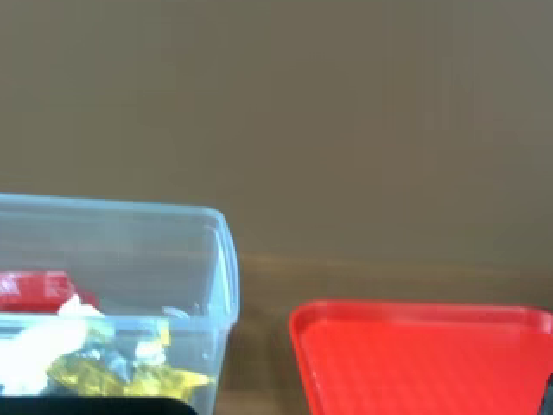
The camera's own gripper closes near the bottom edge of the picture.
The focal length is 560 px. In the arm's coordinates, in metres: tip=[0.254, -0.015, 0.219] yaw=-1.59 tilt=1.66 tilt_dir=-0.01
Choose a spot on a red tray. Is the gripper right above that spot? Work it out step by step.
Red tray: at (427, 374)
Spot straight below the gripper: below the picture
Offset right in the picture ≈ 0.165 m
Offset up in the picture ≈ 0.319 m
Picture right, in the arm's axes = (cos(yaw), sin(yaw)) = (cos(-1.59), sin(-1.59)) = (-0.019, -1.000)
Picture up, in the arm's axes = (-sin(yaw), cos(yaw)) = (1.000, -0.019)
Move = offset right * picture right + offset up * picture up = 0.165 * (-0.019, -1.000) + 0.319 * (1.000, -0.019) = (0.316, -0.171) m
Target = tip + move = (0.254, -0.015) + (0.316, -0.171) = (0.570, -0.186) m
Length of the move = sqrt(0.316^2 + (-0.171)^2) = 0.359 m
Lined up (within 0.02 m)? 0.359 >= 0.02, so no
